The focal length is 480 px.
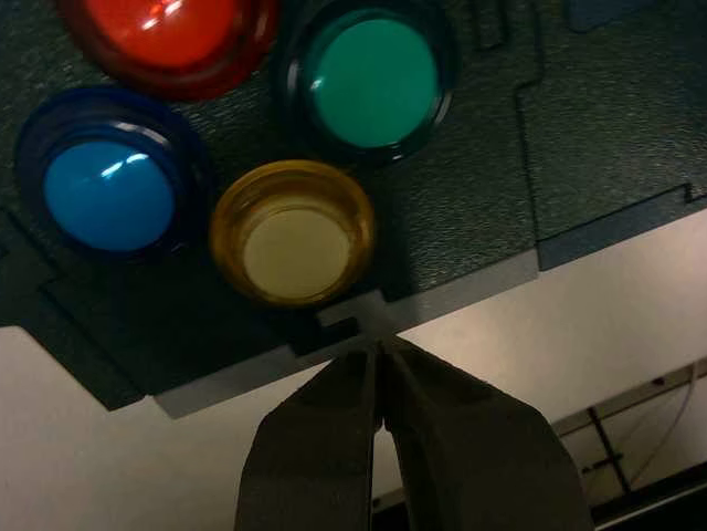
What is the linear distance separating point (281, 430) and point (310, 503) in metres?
0.015

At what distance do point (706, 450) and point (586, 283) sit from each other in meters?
0.380

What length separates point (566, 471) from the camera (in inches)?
2.77

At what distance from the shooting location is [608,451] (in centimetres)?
46.3

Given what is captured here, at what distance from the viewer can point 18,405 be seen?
22.6 centimetres

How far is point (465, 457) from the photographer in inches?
2.88

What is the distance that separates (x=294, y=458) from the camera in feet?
0.237

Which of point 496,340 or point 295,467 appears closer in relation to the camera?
point 295,467

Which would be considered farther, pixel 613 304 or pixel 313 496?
pixel 613 304

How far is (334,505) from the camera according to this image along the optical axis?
0.068 metres

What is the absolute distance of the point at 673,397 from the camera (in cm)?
44.0

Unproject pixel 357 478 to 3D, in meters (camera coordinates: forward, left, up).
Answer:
(0.069, -0.001, -0.031)

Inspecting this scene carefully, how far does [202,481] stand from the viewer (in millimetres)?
278

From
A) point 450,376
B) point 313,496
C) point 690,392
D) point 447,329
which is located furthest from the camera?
point 690,392

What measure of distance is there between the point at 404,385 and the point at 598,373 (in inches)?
9.16

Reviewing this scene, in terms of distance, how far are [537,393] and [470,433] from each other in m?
0.232

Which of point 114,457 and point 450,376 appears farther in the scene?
point 114,457

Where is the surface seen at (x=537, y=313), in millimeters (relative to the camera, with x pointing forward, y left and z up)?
(252, -97, -25)

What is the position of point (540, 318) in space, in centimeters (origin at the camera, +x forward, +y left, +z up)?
(25.4, -9.9, -2.8)

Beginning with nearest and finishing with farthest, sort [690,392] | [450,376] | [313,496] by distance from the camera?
[313,496], [450,376], [690,392]

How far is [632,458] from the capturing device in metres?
0.472
